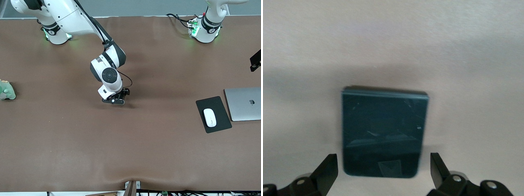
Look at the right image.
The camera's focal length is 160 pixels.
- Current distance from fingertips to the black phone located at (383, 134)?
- 0.040m
